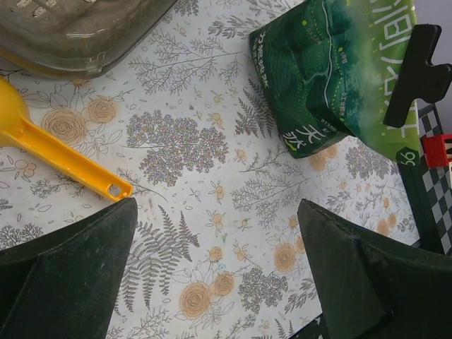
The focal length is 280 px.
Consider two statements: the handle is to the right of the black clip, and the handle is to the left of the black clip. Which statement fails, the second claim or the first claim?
The first claim.

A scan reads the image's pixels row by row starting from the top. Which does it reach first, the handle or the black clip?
The black clip.

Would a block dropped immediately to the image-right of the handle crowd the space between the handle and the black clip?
Yes.

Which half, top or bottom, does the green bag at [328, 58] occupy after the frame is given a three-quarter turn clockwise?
Top.

